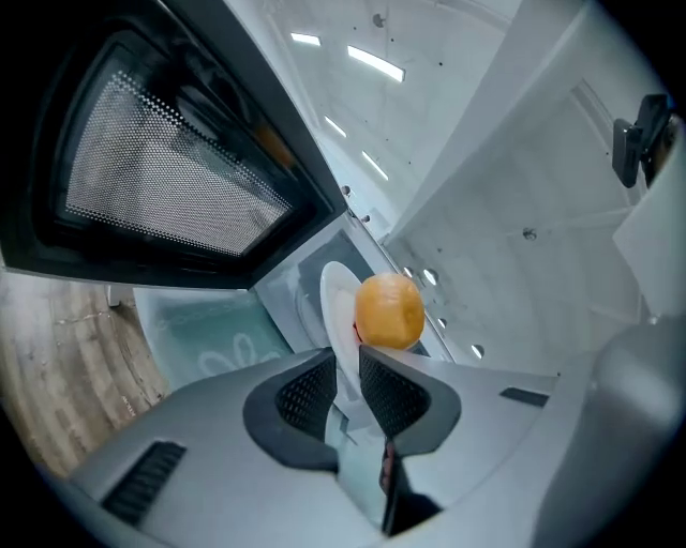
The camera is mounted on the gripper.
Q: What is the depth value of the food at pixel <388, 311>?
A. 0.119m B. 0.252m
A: A
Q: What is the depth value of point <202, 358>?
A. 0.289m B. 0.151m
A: B
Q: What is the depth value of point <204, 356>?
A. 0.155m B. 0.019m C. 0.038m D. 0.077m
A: A
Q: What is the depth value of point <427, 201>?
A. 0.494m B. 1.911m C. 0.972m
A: B
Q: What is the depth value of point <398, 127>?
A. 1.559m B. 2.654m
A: B
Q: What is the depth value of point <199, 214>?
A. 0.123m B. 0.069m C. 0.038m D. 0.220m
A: A
